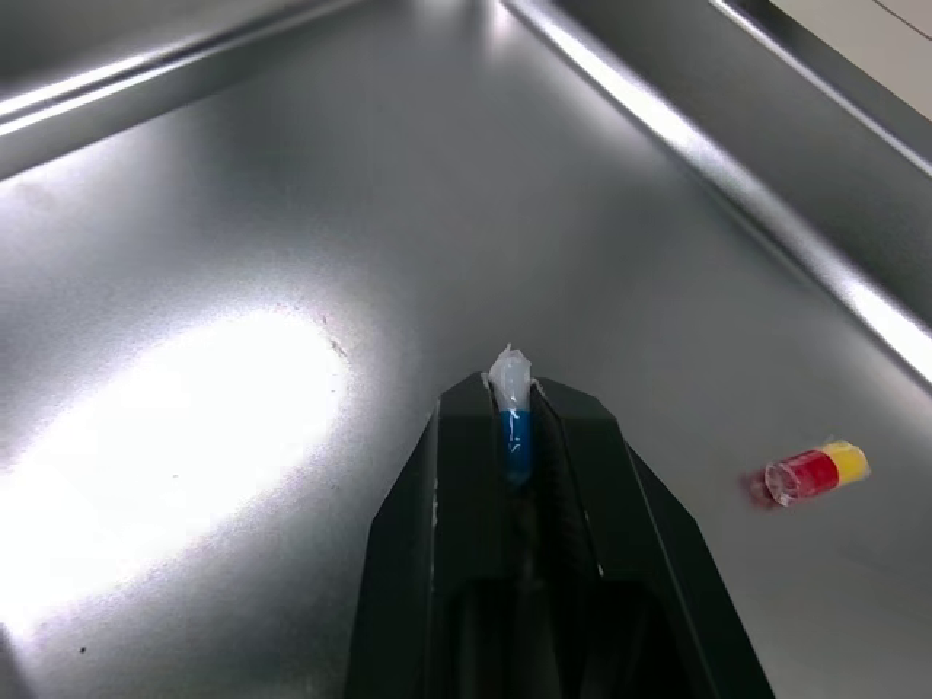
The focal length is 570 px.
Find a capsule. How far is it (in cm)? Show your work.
Position in the image: (836, 465)
Opposite edges: (767, 489), (863, 454)
Apparent span = √((863 − 767)² + (489 − 454)²) = 102 px
Actual span ≈ 2.0 cm
Depth = focal length × actual span ÷ apparent span = 570 × 2.0 ÷ 102 = 11.2 cm
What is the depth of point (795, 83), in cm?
14.3
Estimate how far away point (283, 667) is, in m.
0.083
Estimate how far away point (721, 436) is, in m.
0.109
